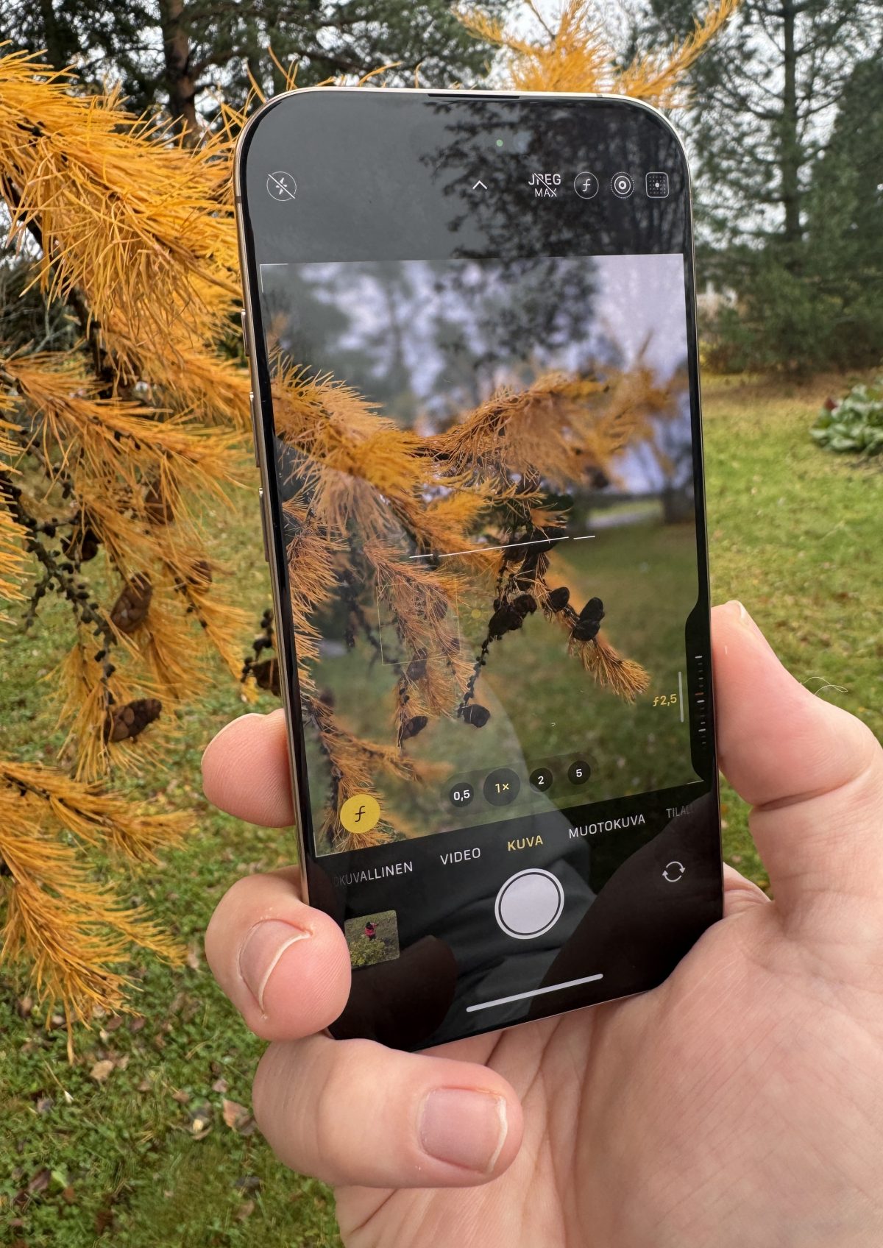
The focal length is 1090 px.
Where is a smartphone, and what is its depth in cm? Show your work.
Pixel: (483, 544)
Opposite edges: (453, 95), (520, 1016)
Size in pixels = sqrt((520 - 453)^2 + (1016 - 95)^2) = 923 px
Real size: about 15.3 cm
Depth = focal length * real size / size in pixels = 1090 * 15.3 / 923 = 18.1 cm
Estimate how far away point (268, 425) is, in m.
0.17
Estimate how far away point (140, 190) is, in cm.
18.9
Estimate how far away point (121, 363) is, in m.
0.25
